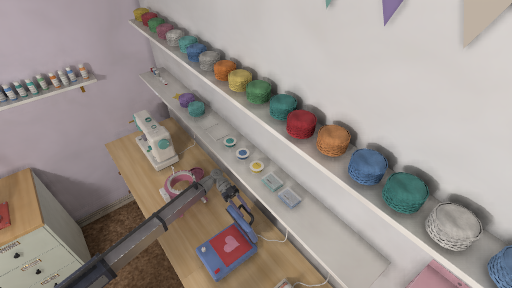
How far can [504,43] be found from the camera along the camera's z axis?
0.45 metres

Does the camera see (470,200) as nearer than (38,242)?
Yes

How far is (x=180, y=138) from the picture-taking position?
207.5 cm

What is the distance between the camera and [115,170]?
7.645 feet

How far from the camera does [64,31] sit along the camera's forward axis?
62.90 inches

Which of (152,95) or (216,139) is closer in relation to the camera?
(216,139)

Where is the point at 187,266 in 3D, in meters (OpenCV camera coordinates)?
(-0.345, 0.616, 1.358)

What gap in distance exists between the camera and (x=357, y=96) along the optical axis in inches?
28.49

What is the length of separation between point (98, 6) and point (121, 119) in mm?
807

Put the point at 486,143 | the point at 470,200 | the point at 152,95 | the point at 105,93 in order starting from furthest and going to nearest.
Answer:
the point at 152,95
the point at 105,93
the point at 470,200
the point at 486,143

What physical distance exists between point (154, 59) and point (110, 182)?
1.15 meters

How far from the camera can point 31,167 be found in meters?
1.89

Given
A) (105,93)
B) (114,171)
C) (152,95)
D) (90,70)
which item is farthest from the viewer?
(114,171)

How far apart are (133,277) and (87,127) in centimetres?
119.5

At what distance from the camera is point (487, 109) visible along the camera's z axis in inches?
19.89

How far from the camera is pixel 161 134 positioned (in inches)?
66.80

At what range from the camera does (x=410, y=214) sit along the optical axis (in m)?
0.63

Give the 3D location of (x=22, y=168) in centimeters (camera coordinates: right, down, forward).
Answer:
(-160.4, 16.8, 185.4)

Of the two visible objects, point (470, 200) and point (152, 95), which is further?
point (152, 95)

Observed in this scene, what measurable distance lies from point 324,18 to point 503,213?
1.952 feet

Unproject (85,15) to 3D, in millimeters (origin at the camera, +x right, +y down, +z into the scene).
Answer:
(-1023, -771, 1620)

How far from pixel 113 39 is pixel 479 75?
195.0 centimetres

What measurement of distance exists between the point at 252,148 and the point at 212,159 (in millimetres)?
719
